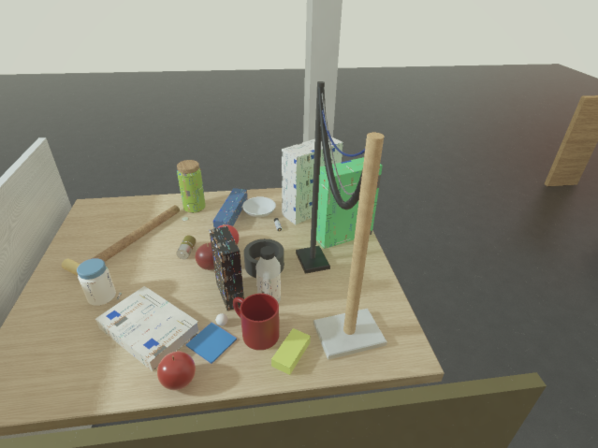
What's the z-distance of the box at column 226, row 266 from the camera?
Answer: 31.9 in.
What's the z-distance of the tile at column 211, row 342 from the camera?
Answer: 31.7 in.
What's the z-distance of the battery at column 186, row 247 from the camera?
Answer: 39.9 in.
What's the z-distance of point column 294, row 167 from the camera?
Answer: 41.6 in.
